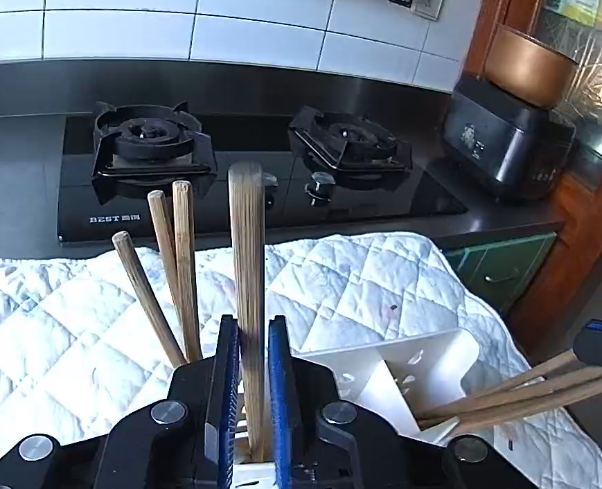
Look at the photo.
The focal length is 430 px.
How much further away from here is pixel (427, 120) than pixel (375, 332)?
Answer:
Pixel (427, 120) sits deeper in the scene than pixel (375, 332), by 30 inches.
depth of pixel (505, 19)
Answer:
Looking through the camera, pixel (505, 19) is about 41 inches away.
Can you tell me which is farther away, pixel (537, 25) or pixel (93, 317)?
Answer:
Of pixel (537, 25) and pixel (93, 317), the one with the larger depth is pixel (537, 25).
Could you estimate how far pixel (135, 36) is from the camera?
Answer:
In camera coordinates, pixel (135, 36) has a depth of 31 inches.
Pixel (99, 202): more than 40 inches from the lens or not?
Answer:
No.
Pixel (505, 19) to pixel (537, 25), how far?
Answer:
Straight-line distance, pixel (505, 19) to pixel (537, 25): 4 inches.
